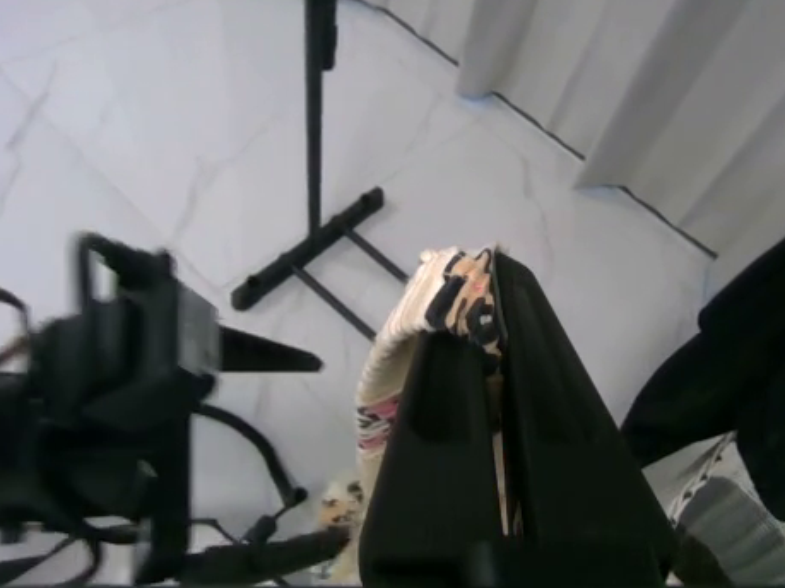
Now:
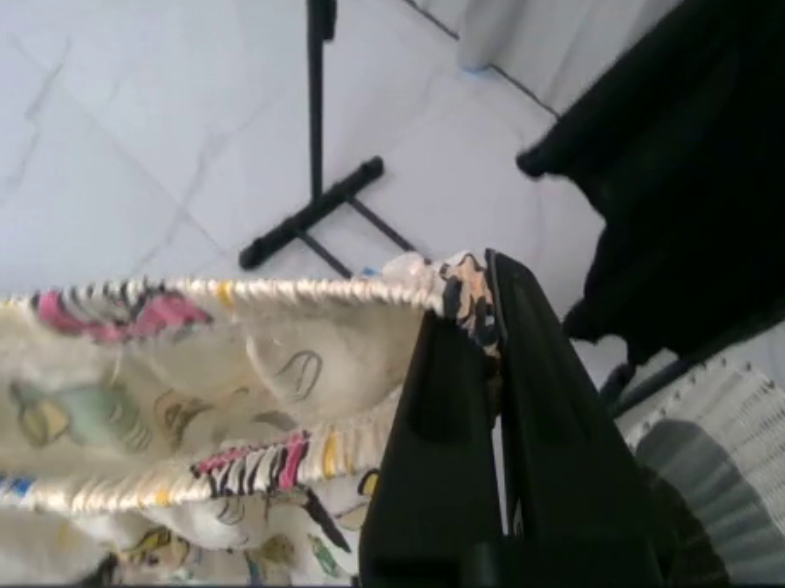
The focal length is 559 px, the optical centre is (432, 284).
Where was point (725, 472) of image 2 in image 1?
[765, 532]
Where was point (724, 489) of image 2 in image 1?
[763, 551]
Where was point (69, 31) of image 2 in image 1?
[55, 59]
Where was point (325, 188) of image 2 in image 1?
[323, 222]
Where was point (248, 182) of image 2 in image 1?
[242, 215]
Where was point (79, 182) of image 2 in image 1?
[62, 217]
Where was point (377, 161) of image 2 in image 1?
[377, 192]
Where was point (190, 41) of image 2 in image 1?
[182, 69]
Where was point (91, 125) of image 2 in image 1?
[76, 157]
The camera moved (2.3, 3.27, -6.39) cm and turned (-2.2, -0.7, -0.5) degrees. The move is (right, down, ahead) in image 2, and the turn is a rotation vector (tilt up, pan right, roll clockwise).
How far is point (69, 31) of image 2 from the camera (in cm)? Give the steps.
Same point in image 1: (55, 59)
Lens distortion: small
With the camera's turn undone = (55, 59) rotated by (2.2, 0.7, 0.5) degrees = (61, 32)
Disparity in x = 61 - 69 = -8 px, too small to triangulate
Depth ≈ 132.4 cm
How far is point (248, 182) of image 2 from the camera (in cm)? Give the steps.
Same point in image 1: (242, 215)
Lens distortion: small
With the camera's turn undone = (242, 215) rotated by (2.2, 0.7, 0.5) degrees = (249, 192)
Disparity in y = 192 - 182 = 10 px
Pixels from centre = 192 - 284 = -92 px
Depth = (focal length · move down - pixels from centre · move ahead) / disparity = (559 · 3.27 - (-92) · (-6.39)) / 10 = (1827.93 - 587.88) / 10 = 1240.05 / 10 = 124.0 cm
